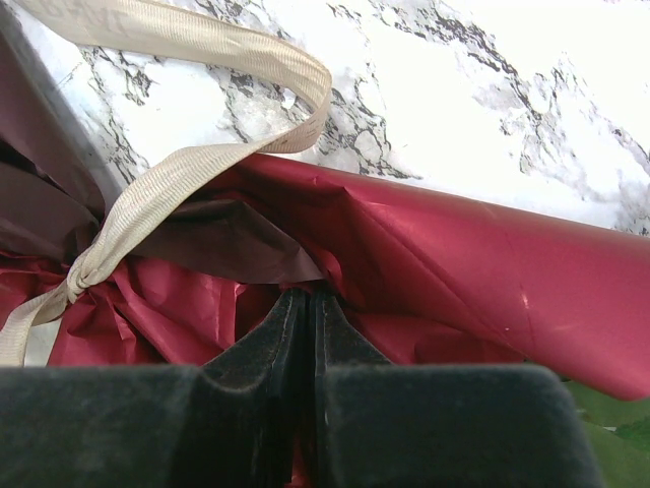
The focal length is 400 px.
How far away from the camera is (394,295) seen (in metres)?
0.116

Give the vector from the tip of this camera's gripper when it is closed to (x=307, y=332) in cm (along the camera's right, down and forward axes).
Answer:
(0.1, 0.2, -4.8)

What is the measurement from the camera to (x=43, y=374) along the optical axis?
0.109 feet

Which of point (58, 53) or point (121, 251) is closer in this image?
point (121, 251)

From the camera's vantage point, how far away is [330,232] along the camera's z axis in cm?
12.2

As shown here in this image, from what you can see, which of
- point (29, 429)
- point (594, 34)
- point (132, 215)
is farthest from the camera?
point (594, 34)

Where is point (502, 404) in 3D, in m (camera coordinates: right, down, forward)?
(0.014, 0.012, 0.031)

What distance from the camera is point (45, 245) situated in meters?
0.122

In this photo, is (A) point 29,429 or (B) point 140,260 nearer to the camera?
(A) point 29,429

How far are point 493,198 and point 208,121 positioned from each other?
11.4cm

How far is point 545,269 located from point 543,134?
0.266ft

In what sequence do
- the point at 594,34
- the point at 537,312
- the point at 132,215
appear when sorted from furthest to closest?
the point at 594,34, the point at 132,215, the point at 537,312

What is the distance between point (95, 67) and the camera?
152 millimetres

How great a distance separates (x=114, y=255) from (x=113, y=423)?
100mm

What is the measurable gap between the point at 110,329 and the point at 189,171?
5.8 cm

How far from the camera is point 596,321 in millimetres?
89

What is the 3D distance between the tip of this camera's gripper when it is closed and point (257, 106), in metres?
0.076

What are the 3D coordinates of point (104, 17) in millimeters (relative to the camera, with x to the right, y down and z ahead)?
(-83, -85, 146)

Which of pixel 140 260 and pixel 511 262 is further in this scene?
pixel 140 260

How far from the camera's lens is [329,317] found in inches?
4.27

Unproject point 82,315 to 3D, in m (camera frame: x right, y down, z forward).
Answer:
(-0.078, 0.022, 0.125)

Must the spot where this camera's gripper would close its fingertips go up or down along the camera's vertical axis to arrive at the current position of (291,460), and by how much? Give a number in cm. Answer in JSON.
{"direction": "down", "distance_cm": 2.2}

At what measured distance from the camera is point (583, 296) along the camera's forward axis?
3.56 inches

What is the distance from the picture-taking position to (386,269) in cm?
11.2

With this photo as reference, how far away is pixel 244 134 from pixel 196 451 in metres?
0.135

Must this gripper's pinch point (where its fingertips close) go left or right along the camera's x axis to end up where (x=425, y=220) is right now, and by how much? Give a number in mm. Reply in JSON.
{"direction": "right", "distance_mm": 31}
